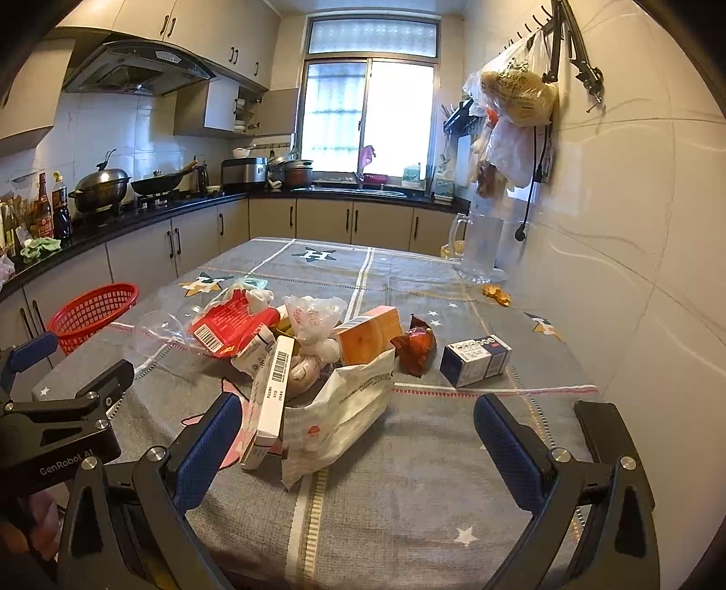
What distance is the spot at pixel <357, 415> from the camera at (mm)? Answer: 191mm.
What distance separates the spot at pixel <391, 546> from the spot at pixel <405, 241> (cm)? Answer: 167.9cm.
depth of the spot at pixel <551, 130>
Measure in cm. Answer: 53.5cm.
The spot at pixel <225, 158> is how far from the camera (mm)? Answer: 1961mm.
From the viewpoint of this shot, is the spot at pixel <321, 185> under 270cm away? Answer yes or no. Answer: Yes.
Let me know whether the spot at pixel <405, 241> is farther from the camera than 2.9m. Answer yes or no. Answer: No.
